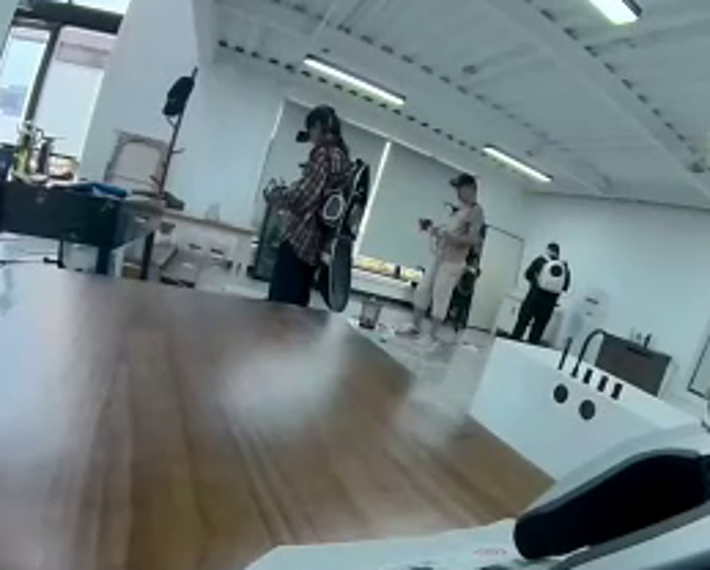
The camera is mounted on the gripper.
Query: The spot at pixel (640, 368) or the spot at pixel (527, 393), which one's closer?
A) the spot at pixel (527, 393)
B) the spot at pixel (640, 368)
Result: A
Query: Tell me the distance from the viewpoint to the spot at pixel (552, 385).
A) 2.1 m
B) 3.5 m
Result: A
Query: Work out how far the spot at pixel (475, 58) is from the camera's viewpoint.
A) 3.6 m
B) 1.8 m
Result: A
Query: Distance of the spot at pixel (61, 327) from the lens? A rough figure will do.
Result: 0.5 m
Query: Distance of the spot at pixel (590, 138) from the lens?
A) 11.8 m
B) 4.0 m
C) 20.2 m
D) 6.9 m
Result: B
Query: Using depth, how far is the spot at pixel (640, 368) from the spot at pixel (475, 58)?
A) 2.0 m
B) 3.7 m
C) 1.1 m
Result: B
Query: The spot at pixel (582, 456) and the spot at pixel (61, 327): distance?
A) 0.6 m
B) 2.2 m
C) 0.9 m
D) 1.4 m
Result: B
